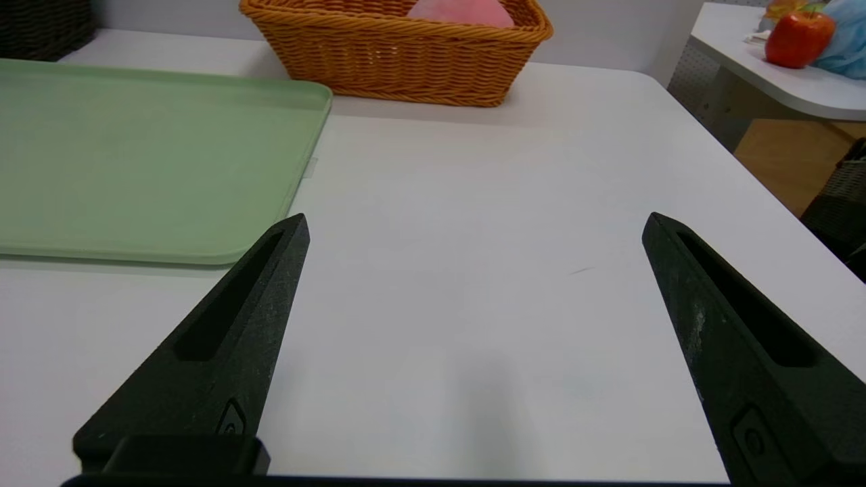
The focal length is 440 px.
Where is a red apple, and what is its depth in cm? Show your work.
Pixel: (799, 37)
Edges: (775, 27), (822, 51)
Span in pixels = sqrt((822 - 775)**2 + (51 - 27)**2) = 53 px
Actual span ~ 7.5 cm
Depth = focal length * actual span / span in pixels = 440 * 7.5 / 53 = 62.3 cm
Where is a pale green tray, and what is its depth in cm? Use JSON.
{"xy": [134, 155], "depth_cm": 34.0}
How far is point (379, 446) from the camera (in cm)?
19.0
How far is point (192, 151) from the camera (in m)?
0.350
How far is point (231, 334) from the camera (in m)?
0.078
